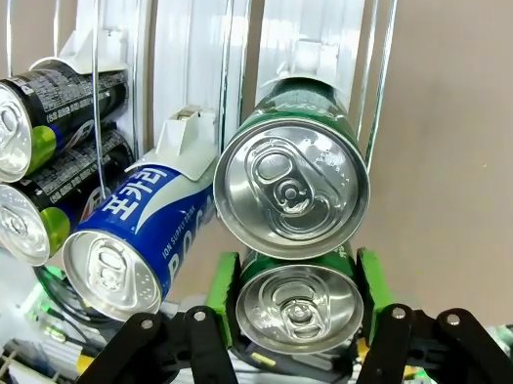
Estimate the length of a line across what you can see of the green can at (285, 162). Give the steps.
Actual size ≈ 4.7 cm
Edges: (241, 128), (360, 221)
Size in the image = √((360 - 241)² + (221 - 128)²) = 151 px
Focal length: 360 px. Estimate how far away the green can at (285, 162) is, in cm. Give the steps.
Distance = focal length × actual size / size in the image = 360 × 4.7 / 151 = 11.2 cm
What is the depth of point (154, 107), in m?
0.240
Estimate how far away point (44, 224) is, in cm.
14.3
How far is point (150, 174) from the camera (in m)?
0.175
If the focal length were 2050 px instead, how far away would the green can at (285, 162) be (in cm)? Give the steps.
Distance = focal length × actual size / size in the image = 2050 × 4.7 / 151 = 63.8 cm
